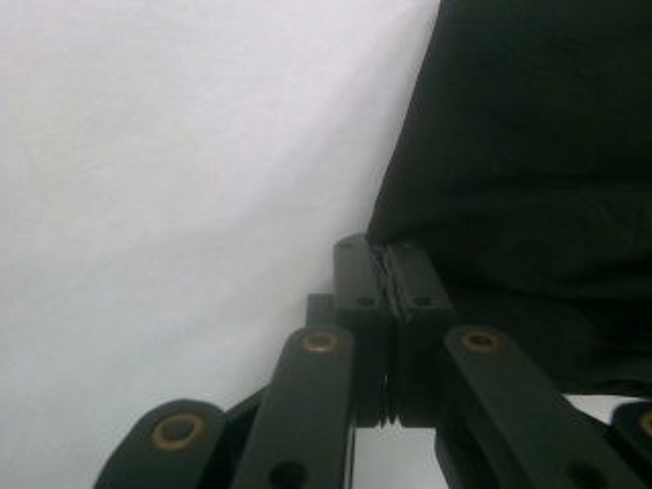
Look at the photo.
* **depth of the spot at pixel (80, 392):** 4.2 inches
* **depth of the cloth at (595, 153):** 6.4 inches
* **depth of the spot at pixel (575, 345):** 5.5 inches
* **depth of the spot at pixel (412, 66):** 6.2 inches
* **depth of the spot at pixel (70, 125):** 4.7 inches
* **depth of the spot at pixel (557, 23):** 6.5 inches
